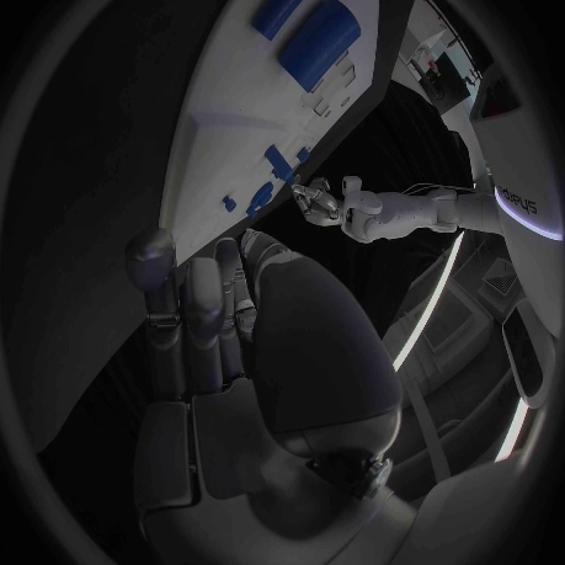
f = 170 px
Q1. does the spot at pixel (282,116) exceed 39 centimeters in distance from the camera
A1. No.

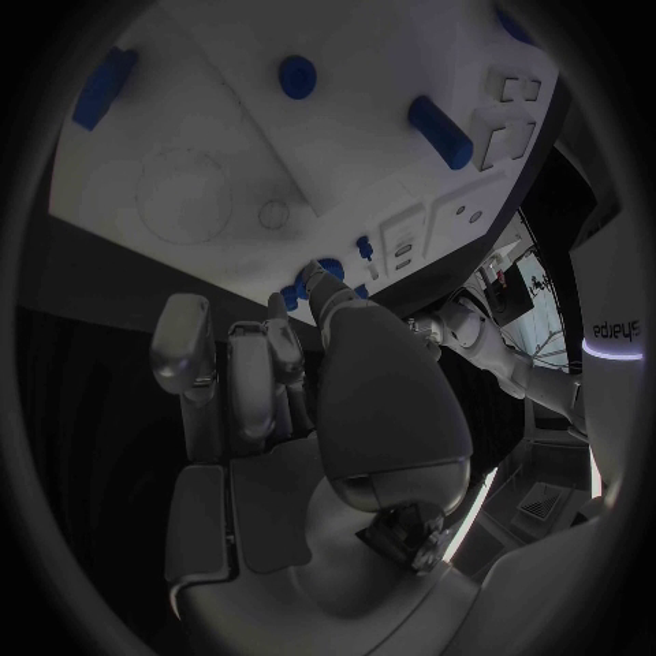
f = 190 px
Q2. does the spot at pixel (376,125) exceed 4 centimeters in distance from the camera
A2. Yes.

